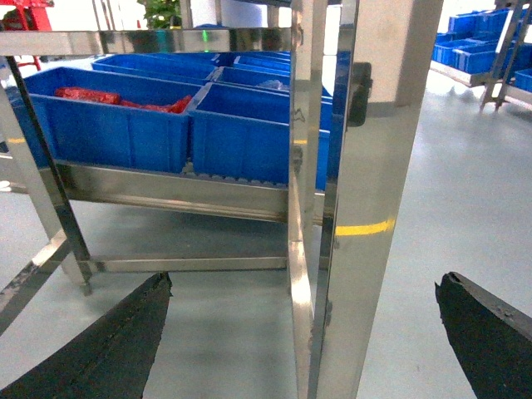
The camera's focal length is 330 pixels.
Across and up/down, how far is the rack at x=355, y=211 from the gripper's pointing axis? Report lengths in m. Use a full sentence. The in-plane displacement from the gripper axis to the rack at x=355, y=211 amounts to 0.039 m right and 0.029 m down.
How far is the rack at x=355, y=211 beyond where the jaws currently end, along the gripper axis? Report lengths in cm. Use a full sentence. The gripper's remaining advance to be level with the rack at x=355, y=211 is 9.0 cm.
